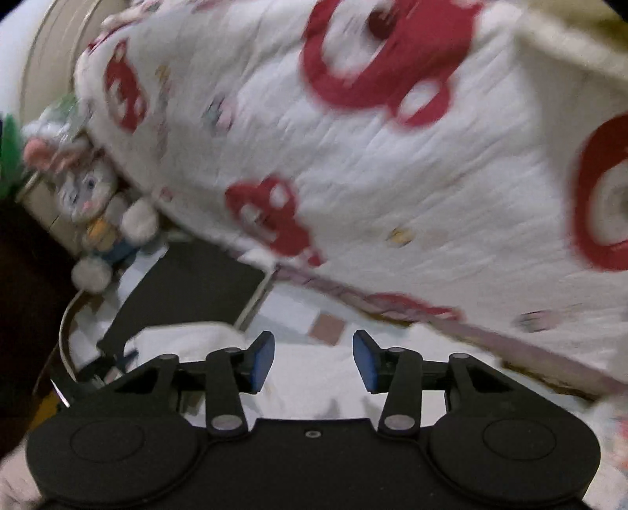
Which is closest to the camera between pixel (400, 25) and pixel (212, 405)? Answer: pixel (212, 405)
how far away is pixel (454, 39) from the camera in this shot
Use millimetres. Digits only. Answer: 202
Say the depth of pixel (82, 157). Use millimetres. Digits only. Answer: 566
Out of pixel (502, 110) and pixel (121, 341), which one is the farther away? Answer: pixel (121, 341)
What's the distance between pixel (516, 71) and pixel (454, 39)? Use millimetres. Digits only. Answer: 71
